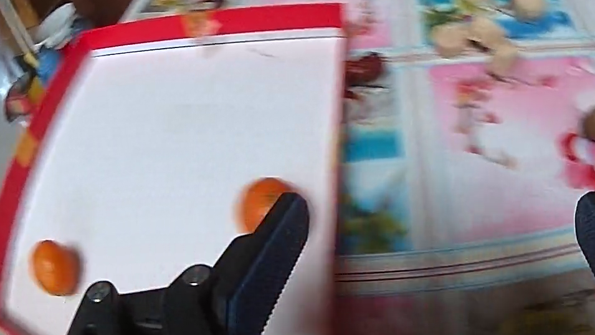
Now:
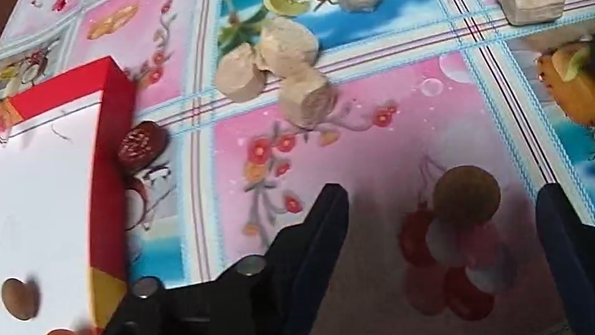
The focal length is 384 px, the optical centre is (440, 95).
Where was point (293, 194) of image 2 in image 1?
[492, 113]
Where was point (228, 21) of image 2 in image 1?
[428, 9]
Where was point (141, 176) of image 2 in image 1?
[355, 90]
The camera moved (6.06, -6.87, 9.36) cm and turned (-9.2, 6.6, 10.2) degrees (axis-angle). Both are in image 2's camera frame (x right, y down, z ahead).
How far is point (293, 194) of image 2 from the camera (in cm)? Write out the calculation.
In image 1: (492, 113)
Lens distortion: too large to triangulate
Estimated depth ≈ 14.0 cm
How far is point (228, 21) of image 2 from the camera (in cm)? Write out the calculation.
In image 1: (428, 9)
Lens distortion: too large to triangulate
Estimated depth ≈ 19.2 cm
